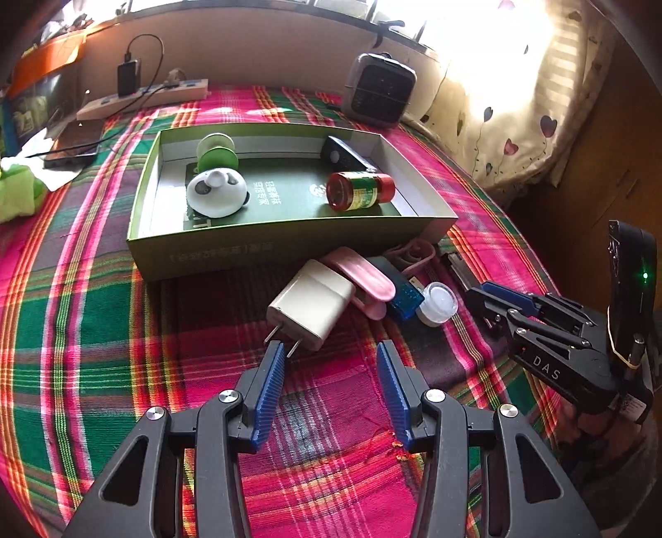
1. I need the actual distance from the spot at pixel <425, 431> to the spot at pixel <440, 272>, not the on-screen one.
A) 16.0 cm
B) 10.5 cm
A) 16.0 cm
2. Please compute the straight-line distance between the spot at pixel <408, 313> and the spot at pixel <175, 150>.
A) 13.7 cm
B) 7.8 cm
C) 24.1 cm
C) 24.1 cm
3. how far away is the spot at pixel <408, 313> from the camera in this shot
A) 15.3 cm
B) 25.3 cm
A) 15.3 cm
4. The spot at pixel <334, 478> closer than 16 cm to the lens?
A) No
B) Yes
B) Yes
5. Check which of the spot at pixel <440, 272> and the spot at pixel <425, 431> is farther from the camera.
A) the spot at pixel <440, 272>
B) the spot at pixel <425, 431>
A) the spot at pixel <440, 272>
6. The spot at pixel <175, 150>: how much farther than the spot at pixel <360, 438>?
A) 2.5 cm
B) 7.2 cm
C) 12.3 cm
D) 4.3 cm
B) 7.2 cm
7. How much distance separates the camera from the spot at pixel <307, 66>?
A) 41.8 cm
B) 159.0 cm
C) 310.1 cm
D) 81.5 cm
A) 41.8 cm
